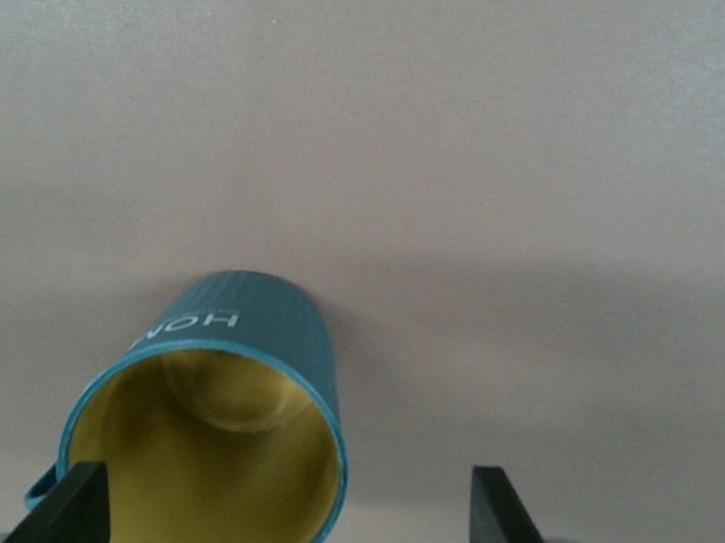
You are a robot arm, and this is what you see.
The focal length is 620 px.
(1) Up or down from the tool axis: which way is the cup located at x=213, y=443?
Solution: The gripper should go down.
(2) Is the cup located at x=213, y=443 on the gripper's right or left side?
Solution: Left, as far as I can tell.
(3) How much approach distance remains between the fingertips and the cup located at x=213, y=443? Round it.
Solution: 0.10 metres forward.
